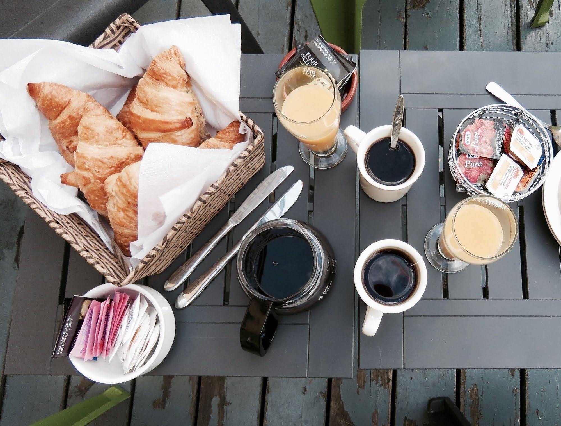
Need the butter knife @ (229, 225)'s length.
A. 167 mm
B. 242 mm
B. 242 mm
Width of the small wire basket of condiments @ (500, 153) please.
A. 29 mm
B. 63 mm
C. 291 mm
D. 135 mm
D. 135 mm
How wide does the croissant @ (100, 154) measure?
A. 81 mm
B. 150 mm
C. 277 mm
D. 44 mm
A. 81 mm
From the camera, how far is the small wire basket of condiments @ (500, 153)?
A. 312 mm
B. 654 mm
C. 1371 mm
B. 654 mm
